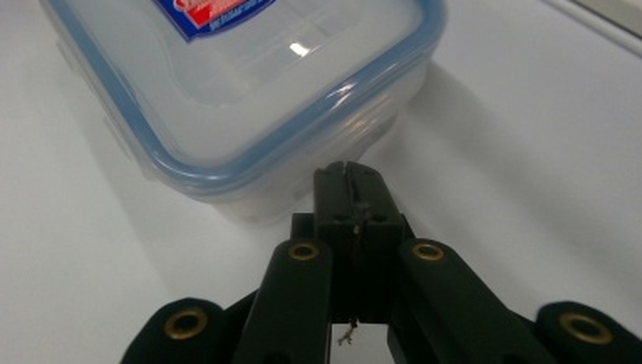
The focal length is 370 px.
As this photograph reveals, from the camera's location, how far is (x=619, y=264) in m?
0.115

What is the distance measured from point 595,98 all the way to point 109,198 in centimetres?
19.0

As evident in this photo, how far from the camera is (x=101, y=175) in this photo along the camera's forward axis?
5.65 inches

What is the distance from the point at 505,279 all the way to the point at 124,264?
12.8cm

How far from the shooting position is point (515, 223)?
0.403 feet

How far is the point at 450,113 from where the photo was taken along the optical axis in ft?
0.469

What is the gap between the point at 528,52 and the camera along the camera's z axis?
15.2 cm

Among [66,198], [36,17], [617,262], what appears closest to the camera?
[617,262]

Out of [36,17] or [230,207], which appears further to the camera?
[36,17]

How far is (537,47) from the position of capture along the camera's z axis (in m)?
0.153

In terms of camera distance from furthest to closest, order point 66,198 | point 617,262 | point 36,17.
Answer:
point 36,17
point 66,198
point 617,262

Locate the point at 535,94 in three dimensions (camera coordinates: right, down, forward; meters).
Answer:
(0.083, -0.034, 0.143)

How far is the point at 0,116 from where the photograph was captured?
0.161 meters

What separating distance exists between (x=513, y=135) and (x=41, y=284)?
0.591ft

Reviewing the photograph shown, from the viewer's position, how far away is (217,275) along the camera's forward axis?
0.123 meters

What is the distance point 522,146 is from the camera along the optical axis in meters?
0.134

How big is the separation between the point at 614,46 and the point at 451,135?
0.079 meters

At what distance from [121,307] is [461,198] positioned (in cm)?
12.2

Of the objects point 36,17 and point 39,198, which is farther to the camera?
point 36,17

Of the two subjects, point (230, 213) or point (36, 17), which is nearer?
point (230, 213)

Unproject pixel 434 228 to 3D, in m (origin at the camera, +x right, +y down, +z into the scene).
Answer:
(0.038, 0.016, 0.124)

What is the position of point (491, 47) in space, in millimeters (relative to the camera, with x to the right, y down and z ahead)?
(72, -57, 155)
